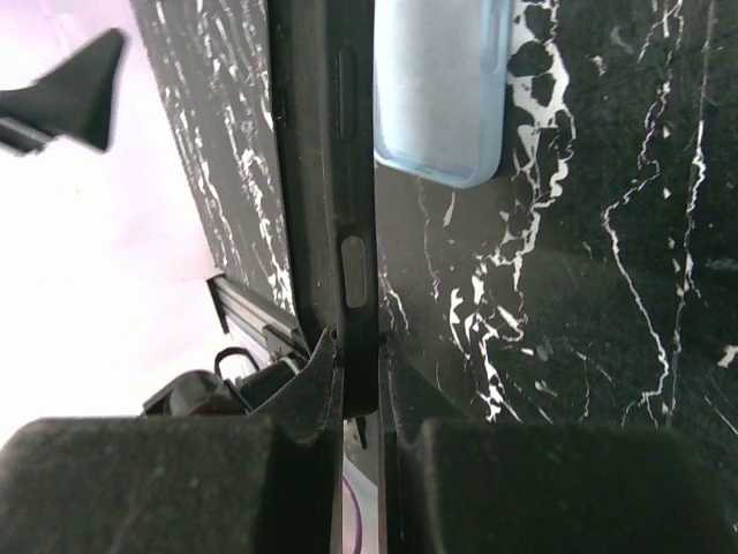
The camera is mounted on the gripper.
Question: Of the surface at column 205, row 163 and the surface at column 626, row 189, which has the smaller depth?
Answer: surface at column 626, row 189

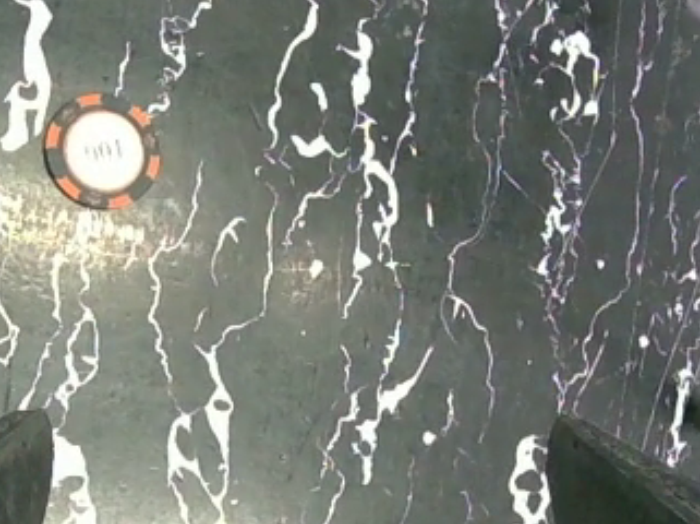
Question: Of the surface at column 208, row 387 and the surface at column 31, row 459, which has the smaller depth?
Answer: surface at column 31, row 459

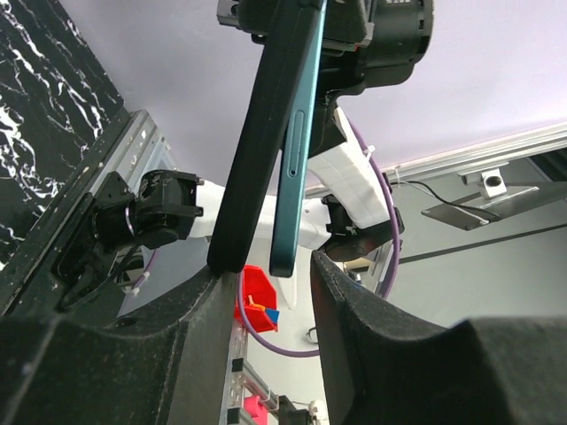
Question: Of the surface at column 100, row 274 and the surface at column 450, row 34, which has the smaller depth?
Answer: surface at column 100, row 274

